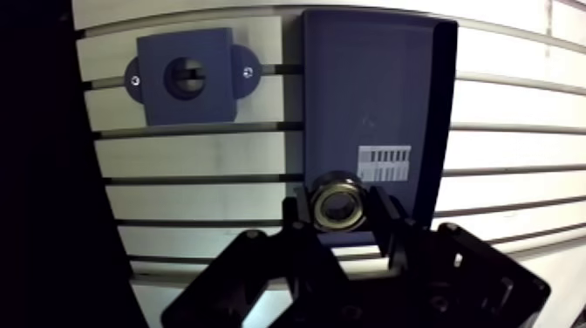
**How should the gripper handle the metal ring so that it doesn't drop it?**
Hold it firmly and evenly

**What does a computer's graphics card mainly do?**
It produces the images that are shown on the screen.

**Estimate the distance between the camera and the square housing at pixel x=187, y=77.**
about 26.2cm

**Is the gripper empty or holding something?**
Holding something

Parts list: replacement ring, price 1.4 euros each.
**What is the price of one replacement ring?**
One replacement ring costs 1.4 euros.

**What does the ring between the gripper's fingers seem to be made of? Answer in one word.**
Metal

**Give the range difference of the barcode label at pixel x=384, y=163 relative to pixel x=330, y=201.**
about 11.7cm

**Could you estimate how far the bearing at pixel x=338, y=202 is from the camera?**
about 18.2cm

